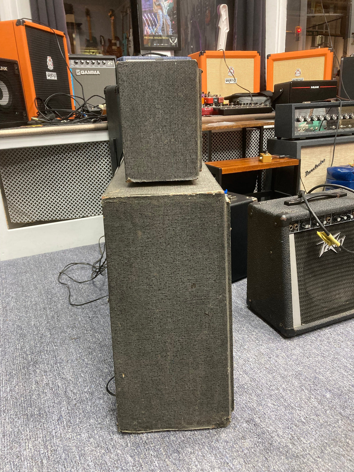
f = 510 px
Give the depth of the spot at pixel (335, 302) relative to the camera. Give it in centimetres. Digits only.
234.3
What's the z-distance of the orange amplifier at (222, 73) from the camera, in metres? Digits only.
3.820
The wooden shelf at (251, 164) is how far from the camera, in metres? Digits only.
2.988
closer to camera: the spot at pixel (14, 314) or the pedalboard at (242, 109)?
spot at pixel (14, 314)
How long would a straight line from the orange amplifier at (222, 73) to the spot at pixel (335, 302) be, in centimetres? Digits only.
216.5
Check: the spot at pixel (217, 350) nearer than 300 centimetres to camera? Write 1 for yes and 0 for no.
1
